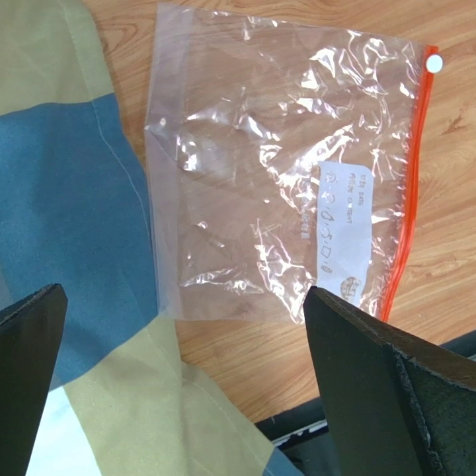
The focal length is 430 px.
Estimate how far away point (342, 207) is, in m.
0.402
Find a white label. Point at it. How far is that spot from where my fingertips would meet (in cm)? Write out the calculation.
Where the fingertips would meet: at (185, 297), depth ≈ 14.9 cm
White label: at (344, 202), depth ≈ 40.2 cm
Ahead = object depth - fingertip depth = 40.2 - 14.9 = 25.3 cm
Right of the fingertips ≈ 14.8 cm
Down from the fingertips ≈ -5.6 cm
Straight-line distance = sqrt(ahead^2 + right^2 + down^2) = sqrt(25.3^2 + 14.8^2 + (-5.6)^2) = 29.8 cm
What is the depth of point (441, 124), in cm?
40.1
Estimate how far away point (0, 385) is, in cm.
9.8
